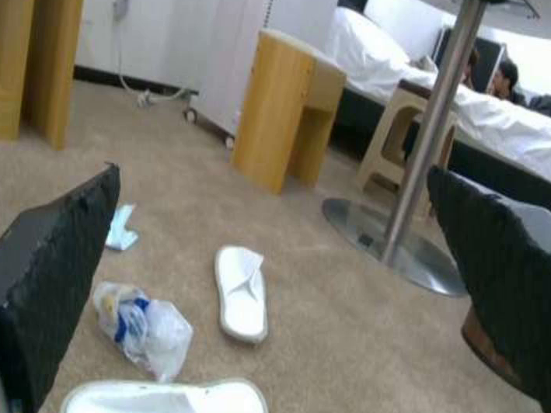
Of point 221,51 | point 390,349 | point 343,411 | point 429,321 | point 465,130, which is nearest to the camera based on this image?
point 343,411

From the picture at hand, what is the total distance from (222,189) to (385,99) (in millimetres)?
1608

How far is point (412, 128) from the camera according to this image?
86.93 inches

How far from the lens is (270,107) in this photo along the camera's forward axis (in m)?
1.369

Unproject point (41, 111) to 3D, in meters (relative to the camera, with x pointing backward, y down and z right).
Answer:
(-0.992, -0.199, -0.655)

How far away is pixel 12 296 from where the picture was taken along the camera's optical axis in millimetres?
63

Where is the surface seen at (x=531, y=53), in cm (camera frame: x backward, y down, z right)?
(-440.3, -129.6, 287.4)

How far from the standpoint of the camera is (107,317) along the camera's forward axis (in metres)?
0.535

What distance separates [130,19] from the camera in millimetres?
1732

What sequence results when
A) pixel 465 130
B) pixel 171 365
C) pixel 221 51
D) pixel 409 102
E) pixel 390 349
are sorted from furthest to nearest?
pixel 465 130
pixel 409 102
pixel 221 51
pixel 390 349
pixel 171 365

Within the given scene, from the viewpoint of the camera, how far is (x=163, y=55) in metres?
1.952

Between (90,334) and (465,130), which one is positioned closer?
(90,334)

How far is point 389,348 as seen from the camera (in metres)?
0.849

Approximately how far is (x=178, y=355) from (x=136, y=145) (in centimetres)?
85.5

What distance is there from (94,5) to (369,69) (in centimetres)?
169.4

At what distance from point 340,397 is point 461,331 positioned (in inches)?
21.93

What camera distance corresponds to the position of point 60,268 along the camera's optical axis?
0.078 metres

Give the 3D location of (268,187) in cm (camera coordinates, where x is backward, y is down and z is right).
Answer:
(-139.6, -5.3, -3.0)

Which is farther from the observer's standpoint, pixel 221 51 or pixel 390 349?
pixel 221 51

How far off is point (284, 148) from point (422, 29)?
12.948ft

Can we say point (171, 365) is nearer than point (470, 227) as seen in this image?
No

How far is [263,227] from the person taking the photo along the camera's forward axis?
110.8 cm

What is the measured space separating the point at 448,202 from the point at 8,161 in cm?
98.1
